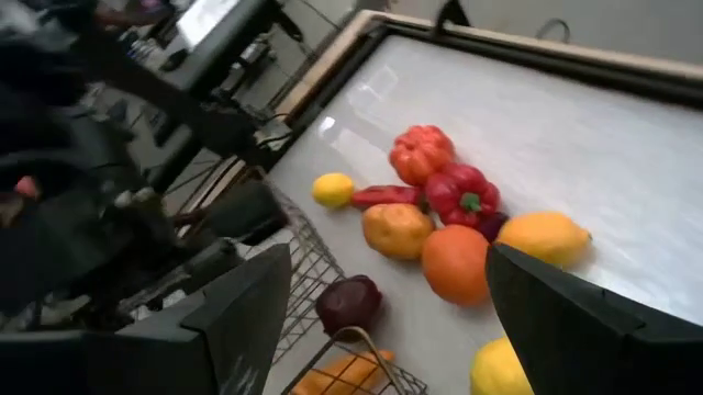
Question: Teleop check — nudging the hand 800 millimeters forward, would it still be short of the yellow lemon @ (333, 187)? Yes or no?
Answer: No.

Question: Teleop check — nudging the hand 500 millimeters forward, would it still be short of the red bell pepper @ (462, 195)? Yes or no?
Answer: No.

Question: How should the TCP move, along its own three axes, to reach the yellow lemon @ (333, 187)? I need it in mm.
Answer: 44 to the left; 111 down; 404 forward

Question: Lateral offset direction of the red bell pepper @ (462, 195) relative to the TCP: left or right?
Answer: right

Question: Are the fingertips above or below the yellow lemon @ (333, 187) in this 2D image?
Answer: Below.

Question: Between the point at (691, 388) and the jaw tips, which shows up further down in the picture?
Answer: The point at (691, 388).

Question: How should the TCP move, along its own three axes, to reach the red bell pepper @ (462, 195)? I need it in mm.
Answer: 102 to the right; 72 down; 257 forward

